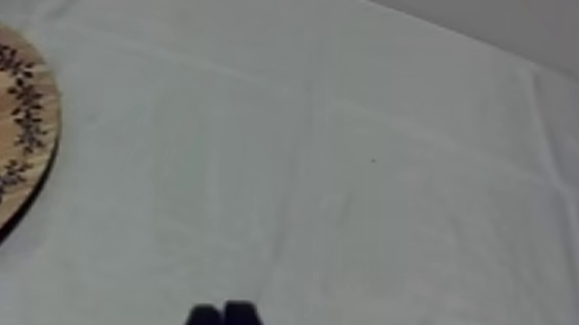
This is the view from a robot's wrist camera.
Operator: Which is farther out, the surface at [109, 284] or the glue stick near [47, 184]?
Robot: I can't answer that: there isn't a glue stick in the photo.
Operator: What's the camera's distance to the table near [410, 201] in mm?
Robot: The table near [410, 201] sits 415 millimetres from the camera.
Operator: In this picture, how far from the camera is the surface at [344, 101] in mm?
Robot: Looking through the camera, the surface at [344, 101] is about 481 millimetres away.
